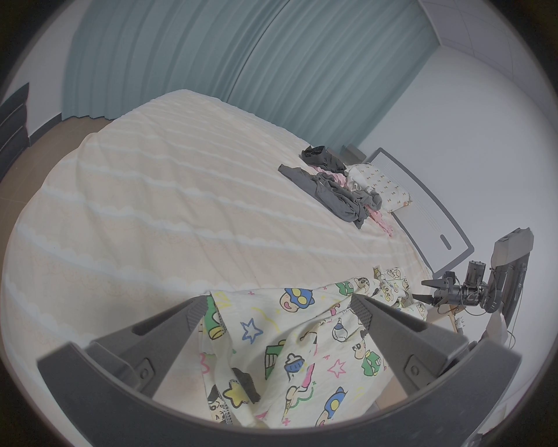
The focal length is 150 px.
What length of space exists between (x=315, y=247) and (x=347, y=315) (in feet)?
0.481

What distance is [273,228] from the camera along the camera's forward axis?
0.274m

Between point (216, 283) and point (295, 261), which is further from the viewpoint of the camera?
point (295, 261)

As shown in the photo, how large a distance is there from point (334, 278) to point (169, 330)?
0.905 feet

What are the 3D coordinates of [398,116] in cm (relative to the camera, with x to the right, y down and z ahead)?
(144.8, -127.8, 125.6)

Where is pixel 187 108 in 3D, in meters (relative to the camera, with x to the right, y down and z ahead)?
(-0.372, -0.474, 0.466)

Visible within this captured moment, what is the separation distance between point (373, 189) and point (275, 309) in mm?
766

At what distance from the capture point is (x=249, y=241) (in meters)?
0.227

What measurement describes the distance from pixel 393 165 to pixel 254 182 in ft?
5.696

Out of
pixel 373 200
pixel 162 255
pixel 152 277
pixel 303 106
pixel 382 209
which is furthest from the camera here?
pixel 303 106

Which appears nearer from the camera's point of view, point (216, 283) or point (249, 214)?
point (216, 283)

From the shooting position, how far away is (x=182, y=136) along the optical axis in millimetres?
317

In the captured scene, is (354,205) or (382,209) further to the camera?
(382,209)

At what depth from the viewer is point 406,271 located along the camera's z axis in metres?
0.537

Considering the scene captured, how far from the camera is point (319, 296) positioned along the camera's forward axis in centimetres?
20.3

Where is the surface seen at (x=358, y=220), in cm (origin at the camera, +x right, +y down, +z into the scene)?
(29.4, -1.1, 51.0)

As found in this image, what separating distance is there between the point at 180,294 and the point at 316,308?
0.167m

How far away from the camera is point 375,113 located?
140.2 cm

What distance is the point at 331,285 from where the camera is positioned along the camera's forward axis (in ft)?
0.797

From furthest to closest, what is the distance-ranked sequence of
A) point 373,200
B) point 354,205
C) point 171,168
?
point 373,200
point 354,205
point 171,168

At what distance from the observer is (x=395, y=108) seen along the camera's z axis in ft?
4.180

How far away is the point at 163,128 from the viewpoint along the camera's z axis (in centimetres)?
29.9

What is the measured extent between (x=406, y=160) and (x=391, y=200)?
57.6 cm
